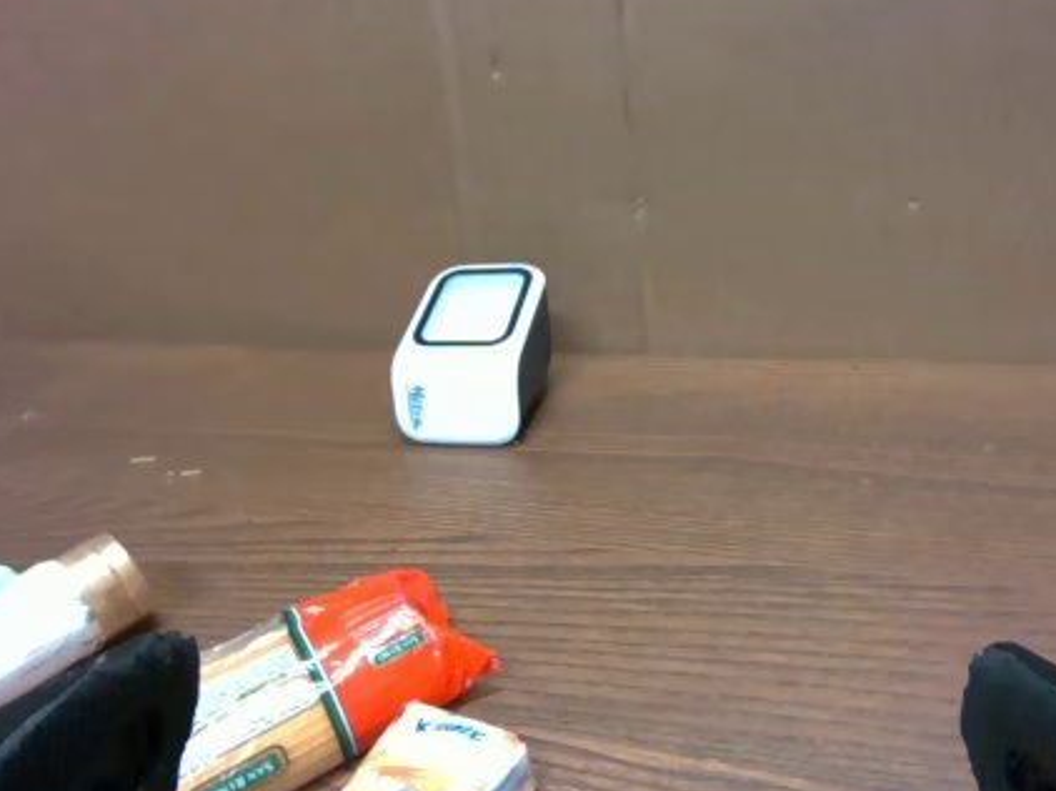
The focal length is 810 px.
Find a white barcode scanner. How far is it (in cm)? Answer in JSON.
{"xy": [474, 346], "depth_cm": 53.8}
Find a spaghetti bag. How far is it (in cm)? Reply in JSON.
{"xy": [314, 682], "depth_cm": 31.3}
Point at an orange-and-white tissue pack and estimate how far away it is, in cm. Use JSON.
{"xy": [441, 784], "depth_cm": 27.0}
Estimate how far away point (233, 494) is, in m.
0.521
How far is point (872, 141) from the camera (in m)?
0.542
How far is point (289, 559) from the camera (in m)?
0.448
